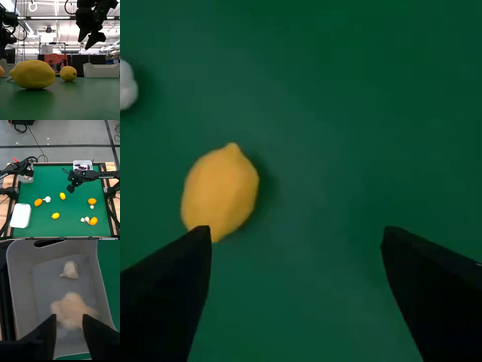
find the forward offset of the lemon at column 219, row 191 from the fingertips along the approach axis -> 9.9 cm
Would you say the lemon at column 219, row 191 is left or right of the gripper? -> Left
